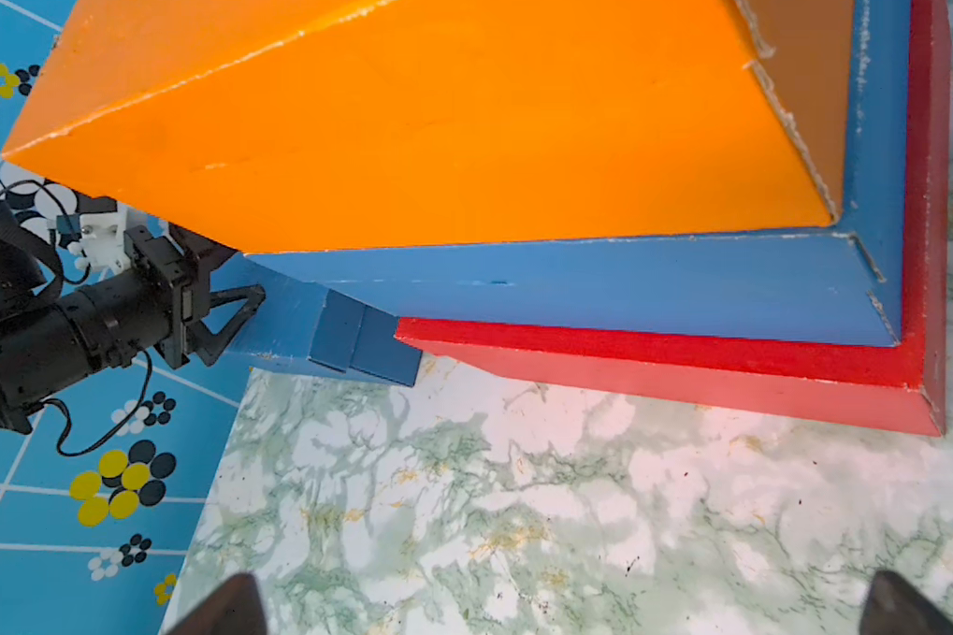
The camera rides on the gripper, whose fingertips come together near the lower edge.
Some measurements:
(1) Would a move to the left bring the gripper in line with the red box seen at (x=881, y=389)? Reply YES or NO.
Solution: NO
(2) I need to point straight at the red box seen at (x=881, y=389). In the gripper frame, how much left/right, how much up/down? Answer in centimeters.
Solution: right by 13.9 cm / down by 7.9 cm
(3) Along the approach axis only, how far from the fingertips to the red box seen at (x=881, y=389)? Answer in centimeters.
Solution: 15.1 cm
